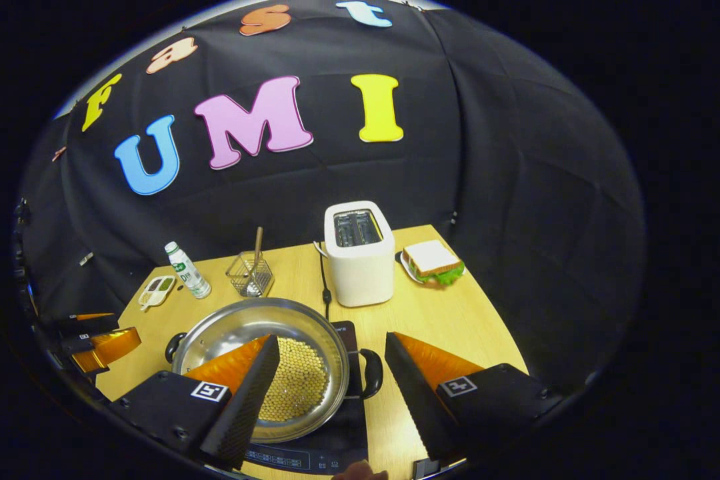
Question: Please work out how wide the white toaster at <360, 253> is. Give it in centimeters.
Answer: 11.9

Question: The plate at <409, 273> and the pot at <248, 320>: distance (centimeters)?
Answer: 37.6

Question: Out of the plate at <409, 273> and the pot at <248, 320>, which is closer in?
Answer: pot

